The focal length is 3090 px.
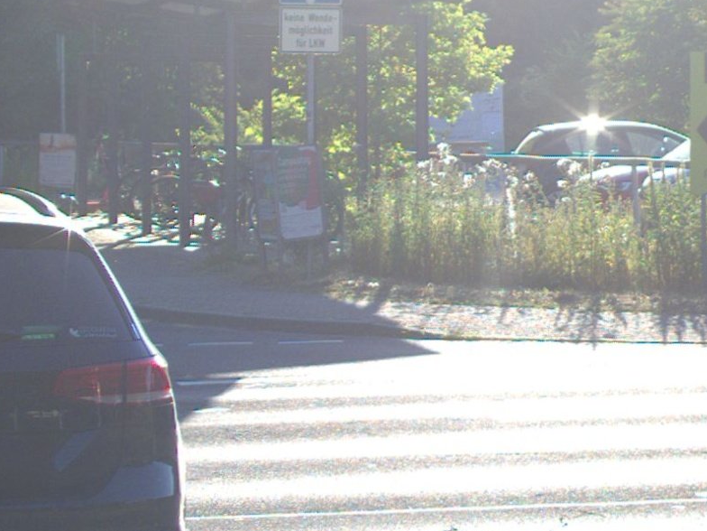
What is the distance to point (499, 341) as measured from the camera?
24.4 metres

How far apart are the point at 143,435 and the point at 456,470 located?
6930 mm

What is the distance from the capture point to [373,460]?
16396 millimetres

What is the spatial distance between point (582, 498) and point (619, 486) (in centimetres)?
76

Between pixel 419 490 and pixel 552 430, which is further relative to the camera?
pixel 552 430

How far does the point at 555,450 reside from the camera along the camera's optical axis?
1684 centimetres

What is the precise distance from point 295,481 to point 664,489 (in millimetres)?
1877

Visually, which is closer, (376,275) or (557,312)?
(557,312)

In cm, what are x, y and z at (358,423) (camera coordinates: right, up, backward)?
(3, -94, -1864)

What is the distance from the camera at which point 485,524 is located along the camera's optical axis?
539 inches

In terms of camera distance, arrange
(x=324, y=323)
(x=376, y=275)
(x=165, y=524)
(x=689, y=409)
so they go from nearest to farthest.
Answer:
1. (x=165, y=524)
2. (x=689, y=409)
3. (x=324, y=323)
4. (x=376, y=275)

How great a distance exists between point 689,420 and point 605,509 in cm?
447

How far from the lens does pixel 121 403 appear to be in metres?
9.04

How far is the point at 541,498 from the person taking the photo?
14.5m

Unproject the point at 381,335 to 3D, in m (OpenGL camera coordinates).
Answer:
(0.22, -0.55, -24.71)

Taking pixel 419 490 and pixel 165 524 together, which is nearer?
pixel 165 524

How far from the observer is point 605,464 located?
1569 centimetres

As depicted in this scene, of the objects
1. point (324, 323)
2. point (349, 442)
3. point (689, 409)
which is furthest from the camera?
point (324, 323)

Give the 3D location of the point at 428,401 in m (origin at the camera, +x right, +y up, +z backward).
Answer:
(0.49, -0.87, -20.04)

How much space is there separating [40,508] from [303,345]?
52.7ft

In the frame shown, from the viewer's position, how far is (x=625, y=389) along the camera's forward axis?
20670 millimetres

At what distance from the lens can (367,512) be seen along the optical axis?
564 inches

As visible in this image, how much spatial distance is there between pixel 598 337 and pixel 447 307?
9.66ft
